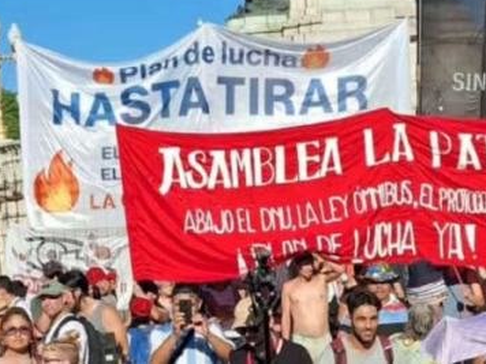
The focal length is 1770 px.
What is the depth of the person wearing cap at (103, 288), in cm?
1395.3
